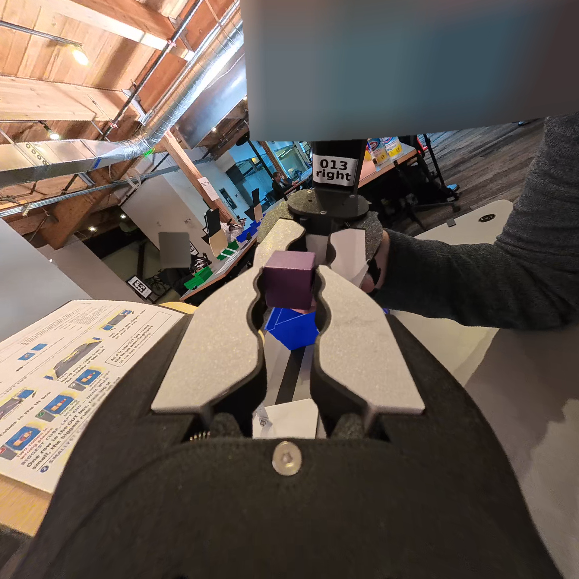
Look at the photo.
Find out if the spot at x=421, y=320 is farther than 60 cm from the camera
No.
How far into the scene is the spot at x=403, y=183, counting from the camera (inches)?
84.6
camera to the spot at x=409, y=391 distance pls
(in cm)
6.6
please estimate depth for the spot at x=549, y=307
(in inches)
11.9
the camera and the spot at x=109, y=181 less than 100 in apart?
No.
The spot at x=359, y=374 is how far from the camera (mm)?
70
